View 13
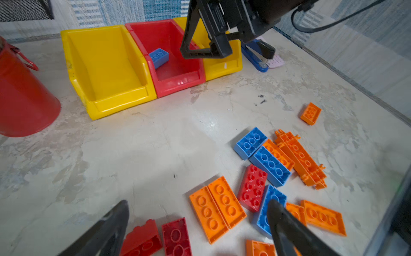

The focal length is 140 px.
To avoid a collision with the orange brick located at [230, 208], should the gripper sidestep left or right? left
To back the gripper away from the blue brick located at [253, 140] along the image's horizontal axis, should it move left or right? left
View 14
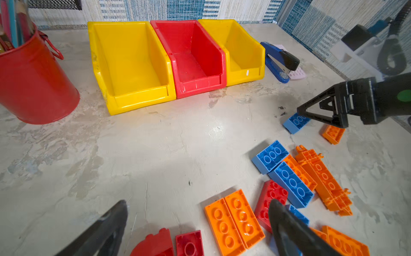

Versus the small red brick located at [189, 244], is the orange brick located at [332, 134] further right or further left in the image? right
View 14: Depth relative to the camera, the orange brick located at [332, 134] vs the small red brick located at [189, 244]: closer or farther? farther
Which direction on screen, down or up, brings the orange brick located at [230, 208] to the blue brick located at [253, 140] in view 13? up
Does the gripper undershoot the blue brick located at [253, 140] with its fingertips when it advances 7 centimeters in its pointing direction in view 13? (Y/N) Y
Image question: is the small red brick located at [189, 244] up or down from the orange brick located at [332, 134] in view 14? down
